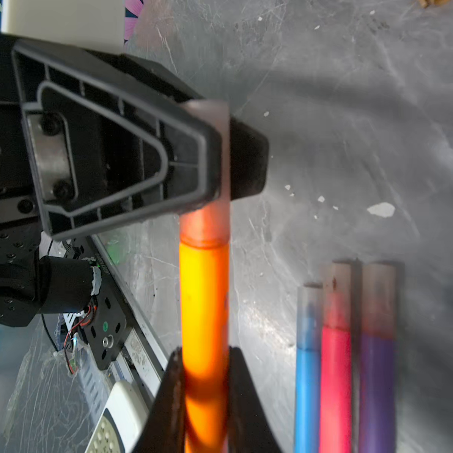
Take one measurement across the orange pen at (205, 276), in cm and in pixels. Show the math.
Real size: about 1.3 cm
Edges: (180, 276), (228, 277)
Size in the image = sqrt((228 - 180)^2 + (277 - 276)^2) = 48 px
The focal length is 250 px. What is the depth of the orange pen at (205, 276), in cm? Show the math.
Depth = focal length * real size / size in the image = 250 * 1.3 / 48 = 6.8 cm
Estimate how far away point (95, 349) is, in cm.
29.8
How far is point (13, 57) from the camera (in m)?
0.082
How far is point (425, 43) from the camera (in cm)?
15.7
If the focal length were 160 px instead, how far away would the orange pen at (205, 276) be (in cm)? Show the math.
Depth = focal length * real size / size in the image = 160 * 1.3 / 48 = 4.3 cm
